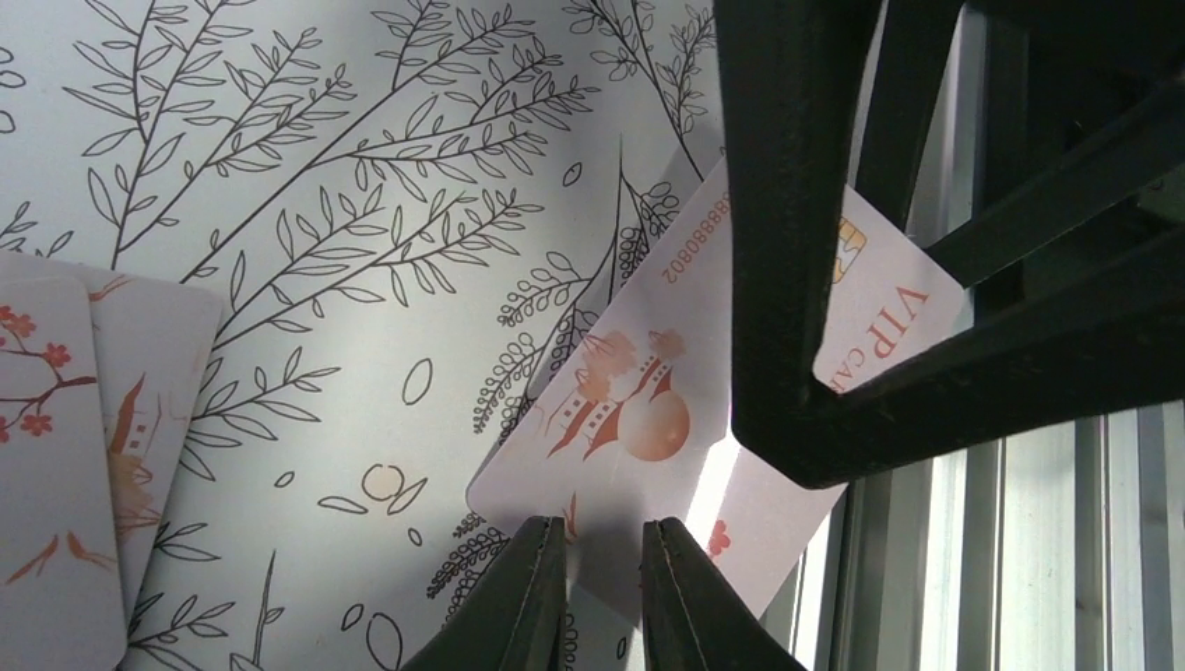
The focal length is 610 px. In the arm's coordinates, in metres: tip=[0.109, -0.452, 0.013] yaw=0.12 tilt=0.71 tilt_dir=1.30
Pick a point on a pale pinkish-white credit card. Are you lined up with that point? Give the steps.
Pale pinkish-white credit card: at (623, 455)
Going straight down, the gripper lands at: (598, 549)
Error right in the picture ≈ 0.004 m
Error up in the picture ≈ 0.016 m
Picture right, in the arm's axes = (cos(yaw), sin(yaw)) = (cos(0.12), sin(0.12)) = (0.993, 0.120)
Picture up, in the arm's axes = (-sin(yaw), cos(yaw)) = (-0.120, 0.993)
Move = error right · picture right + error up · picture up = 0.004 · (0.993, 0.120) + 0.016 · (-0.120, 0.993) = (0.002, 0.016) m
Target = tip + move = (0.109, -0.452) + (0.002, 0.016) = (0.111, -0.436) m
Distance to move = √(0.002² + 0.016²) = 0.016 m
Lined up (within 0.02 m)? 0.016 < 0.02, so yes
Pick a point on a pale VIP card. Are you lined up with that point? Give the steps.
Pale VIP card: at (63, 635)
Going straight down, the gripper lands at: (598, 549)
Error right in the picture ≈ -0.072 m
Error up in the picture ≈ -0.007 m
Picture right, in the arm's axes = (cos(yaw), sin(yaw)) = (cos(0.12), sin(0.12)) = (0.993, 0.120)
Picture up, in the arm's axes = (-sin(yaw), cos(yaw)) = (-0.120, 0.993)
Move = error right · picture right + error up · picture up = -0.072 · (0.993, 0.120) + (-0.007) · (-0.120, 0.993) = (-0.071, -0.016) m
Target = tip + move = (0.109, -0.452) + (-0.071, -0.016) = (0.038, -0.468) m
Distance to move = √((-0.071)² + (-0.016)²) = 0.073 m
Lined up (within 0.02 m)? 0.073 ≥ 0.02, so no
